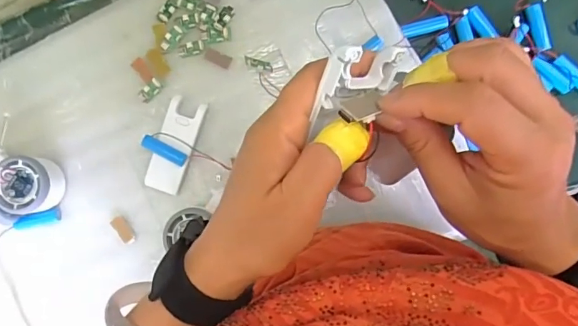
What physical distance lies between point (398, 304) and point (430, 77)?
0.113m

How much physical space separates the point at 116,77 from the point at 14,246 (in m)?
0.217

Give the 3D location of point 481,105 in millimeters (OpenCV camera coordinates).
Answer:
(82, -25, 207)

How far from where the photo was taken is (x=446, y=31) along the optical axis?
0.511 meters

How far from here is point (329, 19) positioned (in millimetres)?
497

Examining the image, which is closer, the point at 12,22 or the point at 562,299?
the point at 562,299

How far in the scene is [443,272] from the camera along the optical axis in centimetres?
24.2

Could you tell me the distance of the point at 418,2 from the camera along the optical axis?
51.4 centimetres

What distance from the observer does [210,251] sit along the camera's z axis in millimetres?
245

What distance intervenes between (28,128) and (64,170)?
5.9 cm

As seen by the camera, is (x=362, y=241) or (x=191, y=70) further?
(x=191, y=70)

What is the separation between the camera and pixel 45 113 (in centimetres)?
48.3

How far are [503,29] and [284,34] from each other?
22.8cm

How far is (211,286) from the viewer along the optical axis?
0.241 meters

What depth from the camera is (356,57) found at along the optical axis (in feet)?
0.721

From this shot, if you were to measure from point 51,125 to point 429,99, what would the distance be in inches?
16.46

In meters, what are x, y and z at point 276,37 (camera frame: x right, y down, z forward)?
(-0.015, -0.133, 0.496)

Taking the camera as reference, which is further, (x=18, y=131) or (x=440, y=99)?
(x=18, y=131)

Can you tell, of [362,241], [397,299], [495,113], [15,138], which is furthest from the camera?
[15,138]

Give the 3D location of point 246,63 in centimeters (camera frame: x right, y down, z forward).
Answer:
(-4.6, -10.5, 48.9)

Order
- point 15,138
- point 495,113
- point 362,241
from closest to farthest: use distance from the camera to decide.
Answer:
point 495,113, point 362,241, point 15,138

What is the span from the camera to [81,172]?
49.1cm

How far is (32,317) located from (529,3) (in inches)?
24.93
